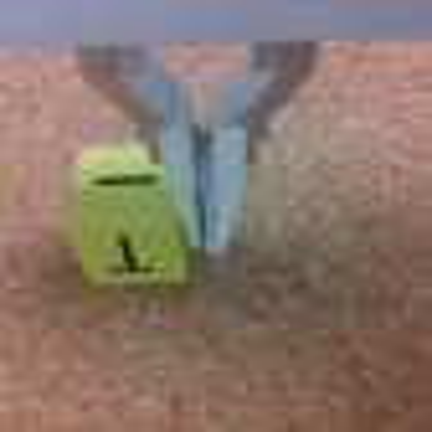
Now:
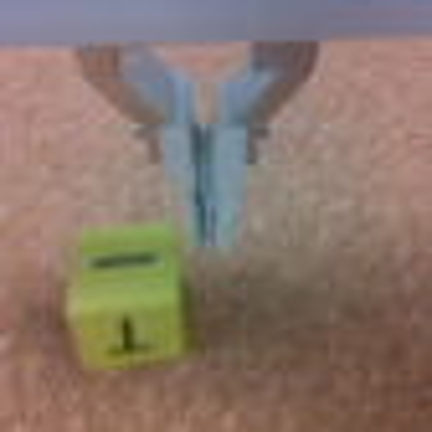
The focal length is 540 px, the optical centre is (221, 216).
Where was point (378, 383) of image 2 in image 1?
[146, 325]
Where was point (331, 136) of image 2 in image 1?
[211, 78]
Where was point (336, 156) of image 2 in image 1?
[207, 99]
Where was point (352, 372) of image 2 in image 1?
[125, 312]
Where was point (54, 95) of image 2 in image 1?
out of view
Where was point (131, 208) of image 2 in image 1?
out of view
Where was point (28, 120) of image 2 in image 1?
out of view
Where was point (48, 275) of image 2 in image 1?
out of view
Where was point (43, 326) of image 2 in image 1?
out of view
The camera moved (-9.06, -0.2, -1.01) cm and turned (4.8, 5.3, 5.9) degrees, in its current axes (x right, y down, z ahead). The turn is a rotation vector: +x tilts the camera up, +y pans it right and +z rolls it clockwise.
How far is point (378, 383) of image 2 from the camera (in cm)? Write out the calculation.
Match in image 1: (146, 325)
Lens distortion: small
With the camera's turn undone = (146, 325) rotated by (-4.8, -5.3, -5.9) degrees = (107, 385)
Disparity in x = 107 - 378 = -271 px
Pixels from centre = 107 - 221 = -114 px
Depth = (focal length × move right - pixels from centre × move ahead) / disparity = (540 × (-9.06) - (-114) × (-1.01)) / (-271) = (-4892.4 - 115.14) / (-271) = -5007.54 / (-271) = 18.5 cm
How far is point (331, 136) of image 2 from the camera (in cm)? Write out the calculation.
Match in image 1: (211, 78)
Lens distortion: small
With the camera's turn undone = (211, 78) rotated by (-4.8, -5.3, -5.9) degrees = (150, 129)
Disparity in x = 150 - 331 = -181 px
Pixels from centre = 150 - 221 = -71 px
Depth = (focal length × move right - pixels from centre × move ahead) / disparity = (540 × (-9.06) - (-71) × (-1.01)) / (-181) = (-4892.4 - 71.71) / (-181) = -4964.11 / (-181) = 27.4 cm
